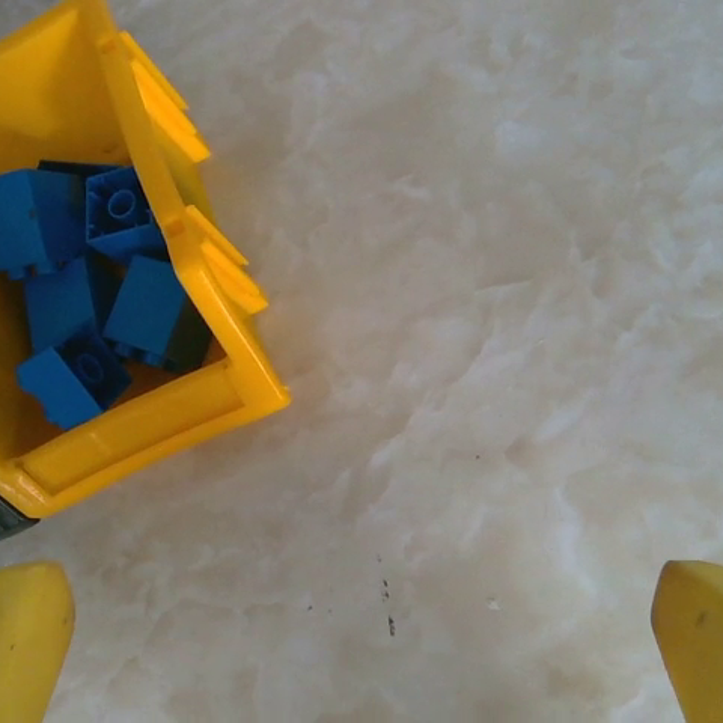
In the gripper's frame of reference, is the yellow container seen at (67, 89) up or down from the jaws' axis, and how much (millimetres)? 70 mm up
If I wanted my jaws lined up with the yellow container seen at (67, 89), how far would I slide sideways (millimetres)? 131 mm to the left
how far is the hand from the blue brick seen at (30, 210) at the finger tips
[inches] Around 9.0 in
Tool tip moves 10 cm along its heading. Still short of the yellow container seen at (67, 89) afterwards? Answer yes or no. Yes
